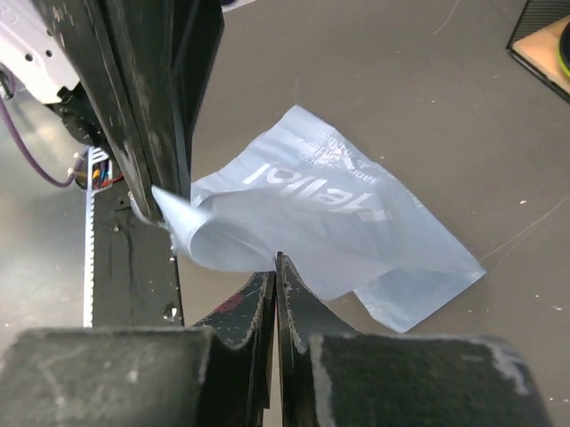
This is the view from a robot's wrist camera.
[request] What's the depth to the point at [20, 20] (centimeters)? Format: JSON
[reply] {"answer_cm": 34.0}
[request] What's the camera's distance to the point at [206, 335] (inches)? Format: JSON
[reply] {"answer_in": 1.3}
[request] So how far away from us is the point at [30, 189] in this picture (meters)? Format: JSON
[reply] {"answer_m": 0.548}
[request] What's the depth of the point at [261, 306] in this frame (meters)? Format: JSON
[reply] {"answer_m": 0.092}
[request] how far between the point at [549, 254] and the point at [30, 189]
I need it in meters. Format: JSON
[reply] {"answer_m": 0.705}
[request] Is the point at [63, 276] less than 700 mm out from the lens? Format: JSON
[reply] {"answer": true}
